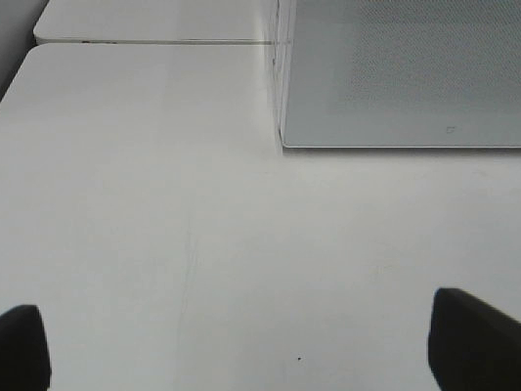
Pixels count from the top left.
> How far does the microwave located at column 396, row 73 lie from the point of view of this shot? Answer in inches.
17.9in
> To get the tool pointing straight at the microwave, which way do I go and by how much? Answer in inches.
right by 5.9in / up by 1.3in
